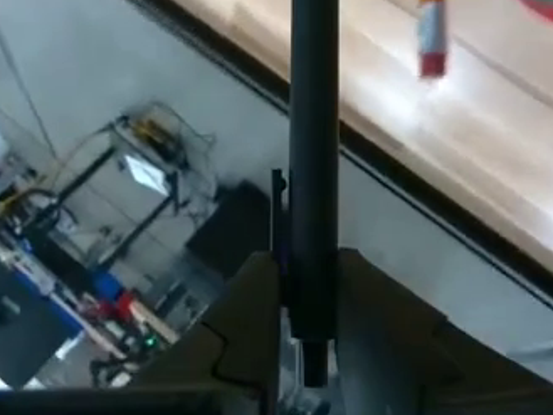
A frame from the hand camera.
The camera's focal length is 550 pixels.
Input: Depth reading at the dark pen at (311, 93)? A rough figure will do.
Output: 0.1 m.
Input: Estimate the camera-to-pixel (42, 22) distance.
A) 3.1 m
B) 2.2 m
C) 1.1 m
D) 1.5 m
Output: A)
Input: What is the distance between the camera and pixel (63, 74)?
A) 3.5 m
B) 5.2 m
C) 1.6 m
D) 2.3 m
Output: A)
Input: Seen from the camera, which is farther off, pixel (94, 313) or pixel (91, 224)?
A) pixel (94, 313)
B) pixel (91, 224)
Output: B)
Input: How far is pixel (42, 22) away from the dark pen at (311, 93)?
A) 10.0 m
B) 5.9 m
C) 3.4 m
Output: C)
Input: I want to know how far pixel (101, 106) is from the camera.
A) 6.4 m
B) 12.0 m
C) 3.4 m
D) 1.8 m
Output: C)
